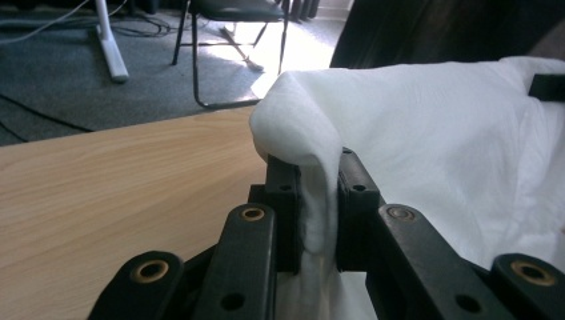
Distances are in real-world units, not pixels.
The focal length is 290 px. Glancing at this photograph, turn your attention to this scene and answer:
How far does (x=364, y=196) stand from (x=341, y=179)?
0.033 ft

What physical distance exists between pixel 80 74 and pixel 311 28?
175.3 cm

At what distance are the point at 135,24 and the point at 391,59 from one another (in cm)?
152.3

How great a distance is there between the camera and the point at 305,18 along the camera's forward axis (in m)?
2.493

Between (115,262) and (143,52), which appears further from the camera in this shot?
(143,52)

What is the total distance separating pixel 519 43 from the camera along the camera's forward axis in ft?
3.600

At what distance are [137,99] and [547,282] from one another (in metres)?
1.459

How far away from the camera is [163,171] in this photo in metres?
0.312

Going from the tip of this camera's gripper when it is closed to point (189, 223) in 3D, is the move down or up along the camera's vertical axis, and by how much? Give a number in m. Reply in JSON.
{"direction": "down", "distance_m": 0.053}

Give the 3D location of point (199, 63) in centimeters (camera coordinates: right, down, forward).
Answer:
(-47.0, -54.6, 162.6)

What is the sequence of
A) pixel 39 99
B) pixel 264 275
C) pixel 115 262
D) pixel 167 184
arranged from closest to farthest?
1. pixel 264 275
2. pixel 115 262
3. pixel 167 184
4. pixel 39 99

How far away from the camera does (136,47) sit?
1589mm

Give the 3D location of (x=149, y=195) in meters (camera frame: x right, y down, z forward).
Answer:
(-0.133, 0.035, 0.288)

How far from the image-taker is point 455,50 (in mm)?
1307

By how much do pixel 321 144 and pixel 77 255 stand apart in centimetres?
24.6

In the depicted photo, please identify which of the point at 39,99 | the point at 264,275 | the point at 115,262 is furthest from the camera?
the point at 39,99

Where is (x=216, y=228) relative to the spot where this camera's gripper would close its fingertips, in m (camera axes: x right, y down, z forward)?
(-0.074, 0.059, 0.166)

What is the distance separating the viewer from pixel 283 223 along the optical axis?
7.9 centimetres

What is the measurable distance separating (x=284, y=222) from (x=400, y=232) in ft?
0.098

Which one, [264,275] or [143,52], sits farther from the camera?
[143,52]

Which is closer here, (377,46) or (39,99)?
(39,99)

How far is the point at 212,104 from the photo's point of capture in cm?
138.2

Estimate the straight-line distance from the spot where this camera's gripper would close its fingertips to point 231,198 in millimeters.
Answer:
208

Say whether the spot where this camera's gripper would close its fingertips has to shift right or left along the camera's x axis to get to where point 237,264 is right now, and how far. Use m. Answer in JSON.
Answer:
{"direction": "left", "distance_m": 0.018}

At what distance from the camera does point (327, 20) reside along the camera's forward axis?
104.68 inches

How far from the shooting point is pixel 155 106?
1.291 metres

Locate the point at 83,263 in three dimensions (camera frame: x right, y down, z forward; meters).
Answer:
(-0.161, 0.083, 0.231)
